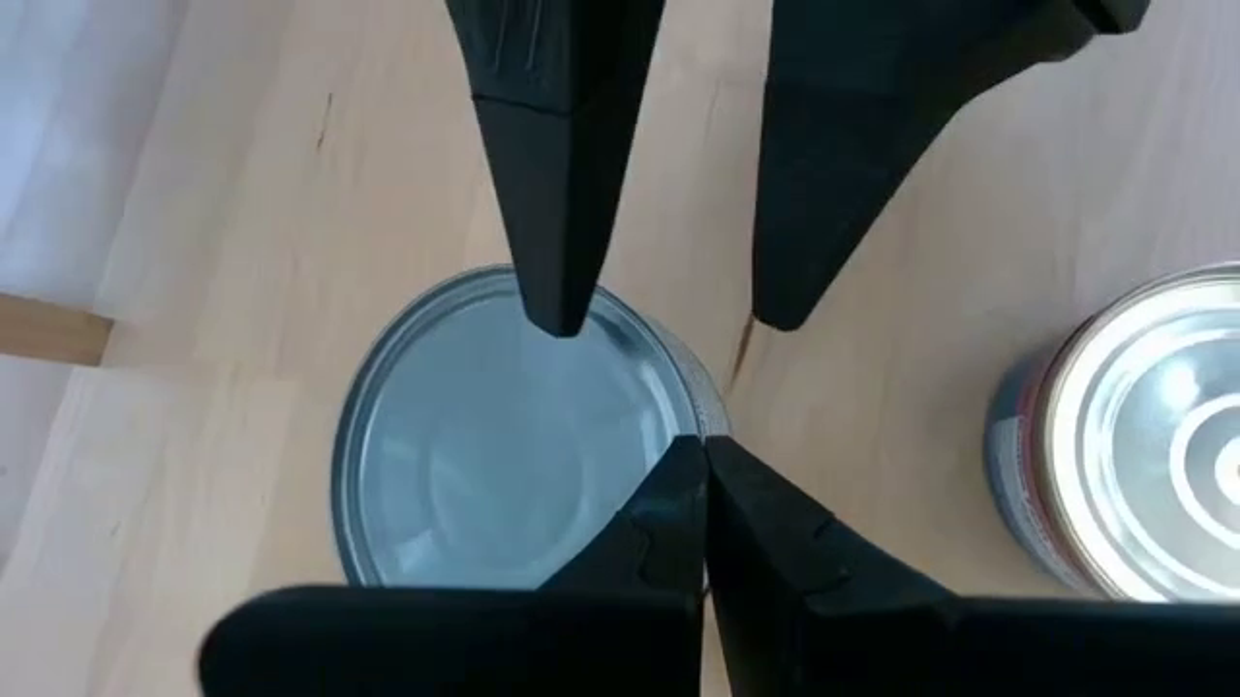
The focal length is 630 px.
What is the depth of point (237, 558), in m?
0.204
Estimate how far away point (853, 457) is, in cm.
18.1
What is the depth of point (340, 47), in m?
0.232
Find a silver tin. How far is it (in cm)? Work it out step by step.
Location: (510, 424)
Endpoints: (342, 553), (634, 314)
Size in pixels = √((634 − 342)² + (553 − 314)²) = 377 px
True size ≈ 7.4 cm
Distance = focal length × true size / size in pixels = 630 × 7.4 / 377 = 12.4 cm
